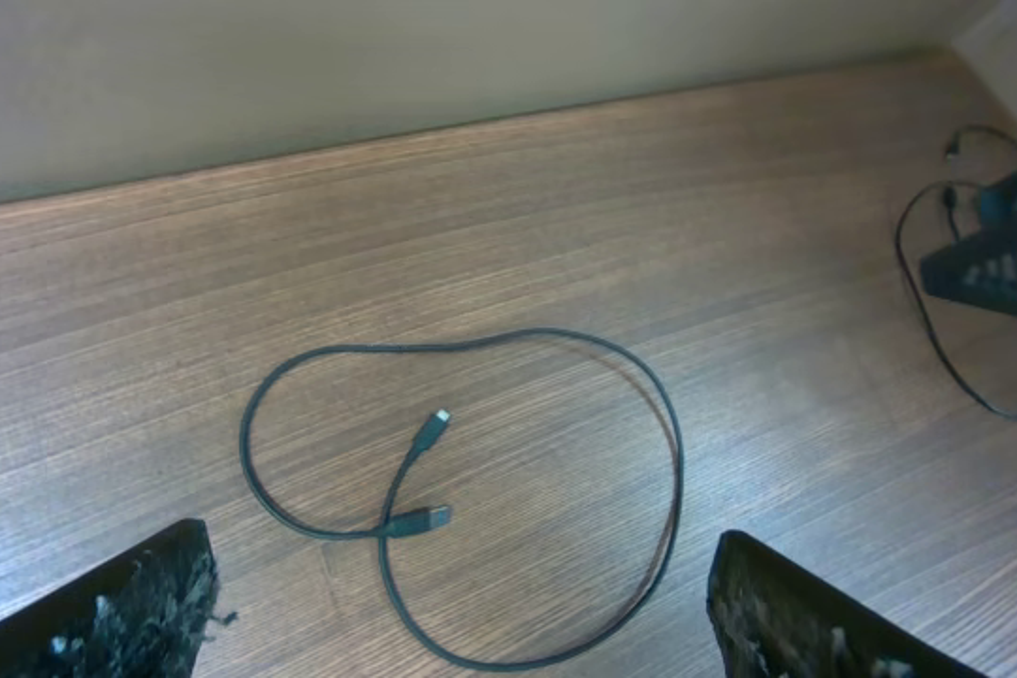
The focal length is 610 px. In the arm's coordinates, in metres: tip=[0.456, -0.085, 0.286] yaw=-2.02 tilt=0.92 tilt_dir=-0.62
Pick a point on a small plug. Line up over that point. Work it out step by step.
Small plug: at (417, 520)
Where the gripper would land: (356, 608)
Error right in the image ~ 0.032 m
Error up in the image ~ 0.050 m
Image right, in the arm's axes = (cos(yaw), sin(yaw)) = (cos(-2.02), sin(-2.02)) = (-0.434, -0.901)
Image up, in the arm's axes = (-sin(yaw), cos(yaw)) = (0.901, -0.434)
Move = error right * image right + error up * image up = 0.032 * (-0.434, -0.901) + 0.050 * (0.901, -0.434) = (0.031, -0.051) m
New position = tip + move = (0.456, -0.085) + (0.031, -0.051) = (0.487, -0.136) m
Length of the move = sqrt(0.031**2 + (-0.051)**2) = 0.060 m
Lined up to begin with (within 0.02 m)? 0.060 >= 0.02, so no
